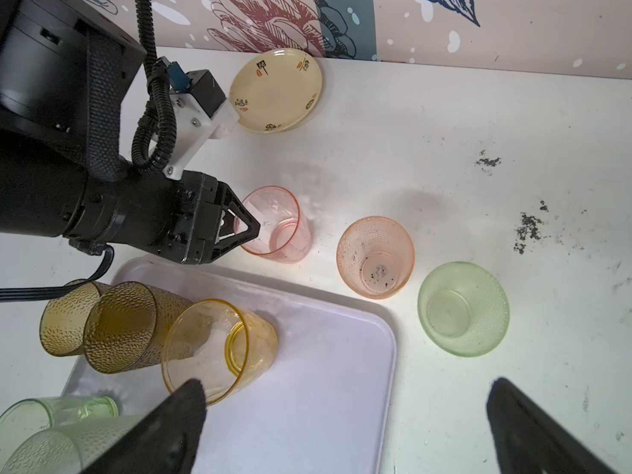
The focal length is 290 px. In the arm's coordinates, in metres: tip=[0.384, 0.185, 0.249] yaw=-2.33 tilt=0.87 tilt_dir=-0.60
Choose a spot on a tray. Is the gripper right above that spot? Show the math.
Tray: at (293, 433)
Spot straight below the gripper: (388, 369)
Error right in the picture ~ -0.102 m
Error up in the picture ~ -0.058 m
Picture right, in the arm's axes = (cos(yaw), sin(yaw)) = (cos(-2.33), sin(-2.33)) = (-0.688, -0.725)
Picture up, in the arm's axes = (-sin(yaw), cos(yaw)) = (0.725, -0.688)
Move = error right * picture right + error up * picture up = -0.102 * (-0.688, -0.725) + (-0.058) * (0.725, -0.688) = (0.028, 0.114) m
Target = tip + move = (0.384, 0.185) + (0.028, 0.114) = (0.412, 0.299) m
Distance to move = sqrt(0.028**2 + 0.114**2) = 0.117 m
Lined up (within 0.02 m)? 0.117 >= 0.02, so no
